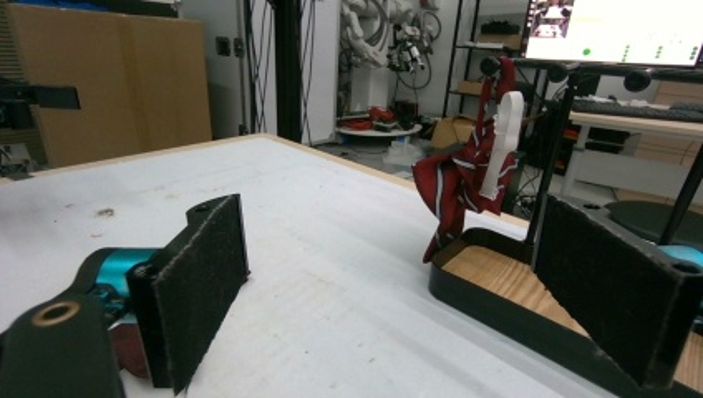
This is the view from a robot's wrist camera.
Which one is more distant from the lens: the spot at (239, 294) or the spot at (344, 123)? the spot at (344, 123)
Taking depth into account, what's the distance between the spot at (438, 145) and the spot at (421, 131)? 1.7 feet
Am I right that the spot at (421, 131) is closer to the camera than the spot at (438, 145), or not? nope
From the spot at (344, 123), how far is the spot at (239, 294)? 9.0 feet
